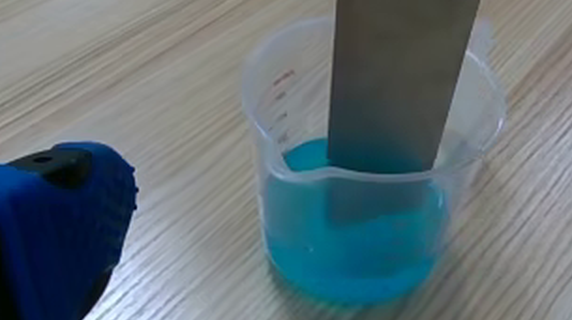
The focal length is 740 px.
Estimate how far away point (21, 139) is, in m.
0.343
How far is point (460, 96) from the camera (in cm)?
29.1
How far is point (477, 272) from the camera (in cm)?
31.4
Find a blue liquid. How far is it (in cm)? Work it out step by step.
Location: (351, 242)
Edges: (266, 239), (442, 243)
Apparent span = √((442 − 266)² + (243 − 239)²) = 176 px
True span ≈ 6.9 cm
Depth = focal length × true span ÷ apparent span = 740 × 6.9 ÷ 176 = 29.0 cm
